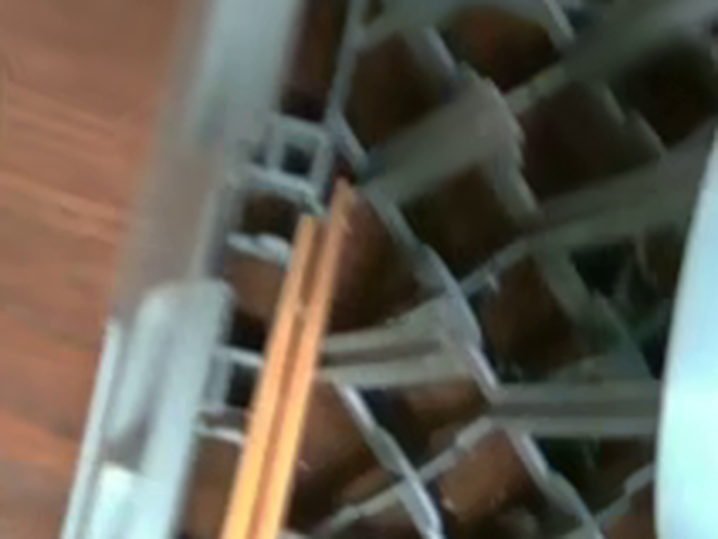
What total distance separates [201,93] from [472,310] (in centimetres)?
11.4

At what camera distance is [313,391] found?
1.046 feet

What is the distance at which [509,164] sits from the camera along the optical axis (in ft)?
1.09

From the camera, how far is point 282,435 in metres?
0.30

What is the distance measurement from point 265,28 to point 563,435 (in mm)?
161

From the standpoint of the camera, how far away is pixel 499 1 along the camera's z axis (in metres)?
0.34

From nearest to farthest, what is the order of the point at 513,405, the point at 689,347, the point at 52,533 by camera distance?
the point at 689,347, the point at 52,533, the point at 513,405

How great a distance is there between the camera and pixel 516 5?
1.137 ft

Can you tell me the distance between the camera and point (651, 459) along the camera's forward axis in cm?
33.6

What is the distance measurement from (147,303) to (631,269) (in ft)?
0.50

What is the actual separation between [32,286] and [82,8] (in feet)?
0.27

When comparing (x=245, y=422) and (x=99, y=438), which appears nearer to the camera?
(x=99, y=438)

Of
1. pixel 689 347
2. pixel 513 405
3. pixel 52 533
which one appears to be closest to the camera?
pixel 689 347

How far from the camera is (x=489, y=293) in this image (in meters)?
0.34

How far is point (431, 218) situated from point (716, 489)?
0.12m

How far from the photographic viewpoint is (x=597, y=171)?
1.155 ft

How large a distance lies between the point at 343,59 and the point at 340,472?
118mm

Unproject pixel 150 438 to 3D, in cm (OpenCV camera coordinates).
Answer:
(-4.1, 3.3, 21.3)

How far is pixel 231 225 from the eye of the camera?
22.4cm

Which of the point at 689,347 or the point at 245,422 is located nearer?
the point at 689,347

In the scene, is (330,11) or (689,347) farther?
(330,11)

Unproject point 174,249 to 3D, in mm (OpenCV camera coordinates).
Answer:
(-41, -5, 241)

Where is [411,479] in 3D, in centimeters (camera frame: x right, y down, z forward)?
(1.3, 5.7, 30.7)
